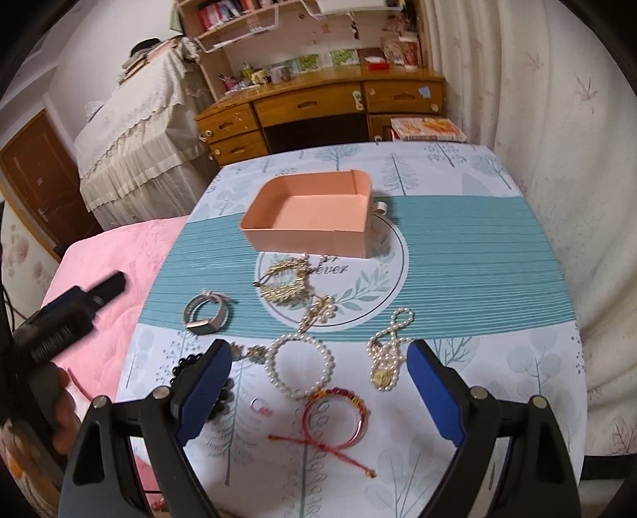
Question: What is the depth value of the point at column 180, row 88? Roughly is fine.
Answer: 0.86 metres.

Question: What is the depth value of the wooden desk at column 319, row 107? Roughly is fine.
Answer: 0.88 metres.

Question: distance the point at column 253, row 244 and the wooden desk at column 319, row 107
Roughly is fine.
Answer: 0.87 metres.

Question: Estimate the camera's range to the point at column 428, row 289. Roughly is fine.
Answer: 0.26 metres.

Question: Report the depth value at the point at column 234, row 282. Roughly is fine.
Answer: 0.33 metres.

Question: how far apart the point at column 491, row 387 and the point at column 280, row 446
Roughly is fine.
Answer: 0.22 metres.

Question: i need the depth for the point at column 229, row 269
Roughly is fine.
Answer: 0.35 metres.

